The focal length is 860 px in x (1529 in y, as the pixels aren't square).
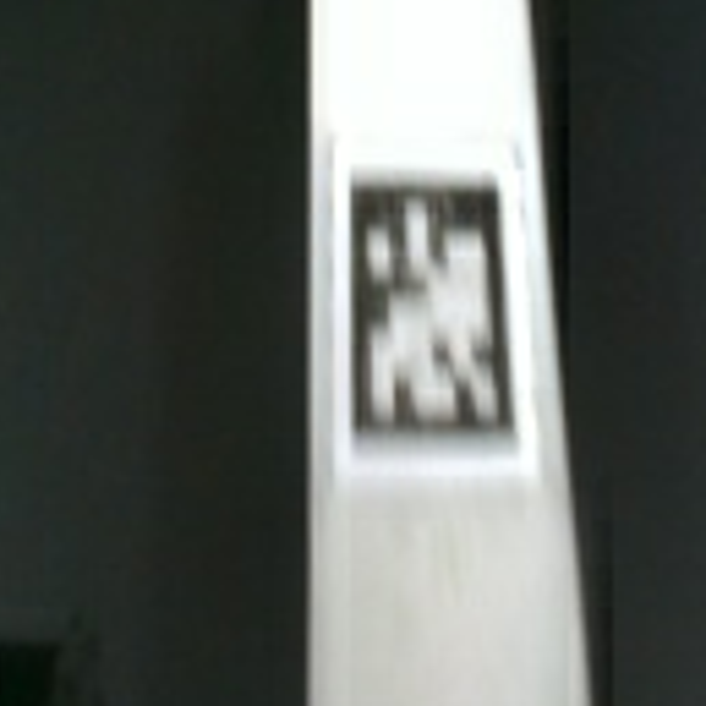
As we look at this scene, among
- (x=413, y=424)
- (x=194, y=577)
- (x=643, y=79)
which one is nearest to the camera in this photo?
(x=413, y=424)

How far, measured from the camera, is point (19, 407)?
0.135 metres

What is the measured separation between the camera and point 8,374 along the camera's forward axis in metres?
0.136

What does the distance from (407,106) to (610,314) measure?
48 millimetres

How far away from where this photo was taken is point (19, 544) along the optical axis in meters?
0.130

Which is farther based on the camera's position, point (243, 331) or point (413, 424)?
point (243, 331)

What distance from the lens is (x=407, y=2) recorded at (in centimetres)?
12.0

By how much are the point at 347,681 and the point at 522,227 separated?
0.131 feet

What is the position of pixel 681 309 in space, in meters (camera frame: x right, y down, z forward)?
(0.056, -0.004, 0.144)

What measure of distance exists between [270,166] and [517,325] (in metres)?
0.056

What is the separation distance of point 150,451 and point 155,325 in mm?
12

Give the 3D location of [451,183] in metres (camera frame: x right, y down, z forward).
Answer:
(0.013, -0.012, 0.112)

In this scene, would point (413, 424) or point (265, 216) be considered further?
point (265, 216)

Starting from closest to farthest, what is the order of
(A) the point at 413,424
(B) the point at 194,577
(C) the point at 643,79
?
(A) the point at 413,424 → (B) the point at 194,577 → (C) the point at 643,79

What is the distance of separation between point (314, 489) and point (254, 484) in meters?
0.034

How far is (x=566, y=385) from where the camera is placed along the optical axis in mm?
140

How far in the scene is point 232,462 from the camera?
134 mm

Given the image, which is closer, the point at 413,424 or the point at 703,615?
the point at 413,424

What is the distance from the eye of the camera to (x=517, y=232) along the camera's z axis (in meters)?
0.110

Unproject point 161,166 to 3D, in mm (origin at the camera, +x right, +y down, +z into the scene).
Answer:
(-32, -18, 146)

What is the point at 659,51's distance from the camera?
0.512 ft

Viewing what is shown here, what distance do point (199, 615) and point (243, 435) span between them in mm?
17

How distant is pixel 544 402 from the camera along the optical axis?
0.340 feet
